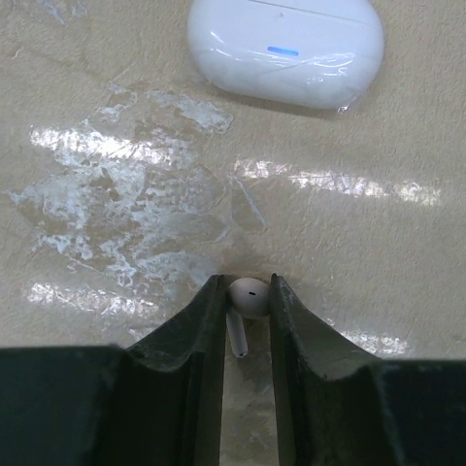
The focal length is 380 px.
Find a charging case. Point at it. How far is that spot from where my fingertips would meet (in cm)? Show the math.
Where the fingertips would meet: at (248, 284), depth ≈ 14.9 cm
Charging case: at (301, 52), depth ≈ 12.1 cm
Ahead = object depth - fingertip depth = 12.1 - 14.9 = -2.8 cm
Right of the fingertips ≈ 1.7 cm
Down from the fingertips ≈ -7.7 cm
Total distance = √(ahead² + right² + down²) = √((-2.8)² + 1.7² + (-7.7)²) = 8.4 cm
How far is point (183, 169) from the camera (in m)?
0.149
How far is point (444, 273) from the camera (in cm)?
15.1
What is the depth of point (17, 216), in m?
0.151
